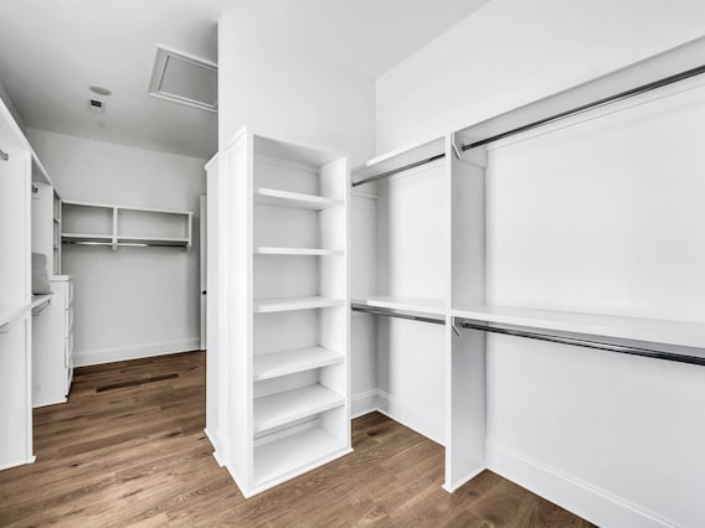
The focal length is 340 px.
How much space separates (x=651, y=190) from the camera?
149 centimetres

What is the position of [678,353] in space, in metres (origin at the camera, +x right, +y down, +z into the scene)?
(1.16, 0.32, 1.28)

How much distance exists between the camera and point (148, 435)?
7.66 ft

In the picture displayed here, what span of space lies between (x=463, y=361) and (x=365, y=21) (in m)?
2.15

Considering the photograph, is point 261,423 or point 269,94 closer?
point 261,423

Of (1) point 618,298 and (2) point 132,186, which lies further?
(2) point 132,186

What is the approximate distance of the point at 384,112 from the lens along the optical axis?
2778 millimetres

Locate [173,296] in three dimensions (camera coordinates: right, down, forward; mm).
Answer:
(-2428, 446, 4531)

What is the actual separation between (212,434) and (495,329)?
190 centimetres

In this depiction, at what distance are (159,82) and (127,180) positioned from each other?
200 centimetres

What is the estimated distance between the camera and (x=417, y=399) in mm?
2480

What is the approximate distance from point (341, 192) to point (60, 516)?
2.21 meters

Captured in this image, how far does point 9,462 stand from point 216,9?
2955mm

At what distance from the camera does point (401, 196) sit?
2.59 m

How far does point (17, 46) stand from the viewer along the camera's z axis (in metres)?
2.26

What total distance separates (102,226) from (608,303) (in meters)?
4.88

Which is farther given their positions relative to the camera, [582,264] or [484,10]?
[484,10]

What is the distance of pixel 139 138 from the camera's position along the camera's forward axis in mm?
3945

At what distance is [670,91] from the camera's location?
143cm

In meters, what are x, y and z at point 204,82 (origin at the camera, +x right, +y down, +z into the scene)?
(-1.21, -1.48, 2.74)

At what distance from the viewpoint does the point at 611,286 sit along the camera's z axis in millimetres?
1591

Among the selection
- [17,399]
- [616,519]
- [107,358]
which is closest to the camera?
[616,519]

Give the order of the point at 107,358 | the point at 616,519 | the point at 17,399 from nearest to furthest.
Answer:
1. the point at 616,519
2. the point at 17,399
3. the point at 107,358
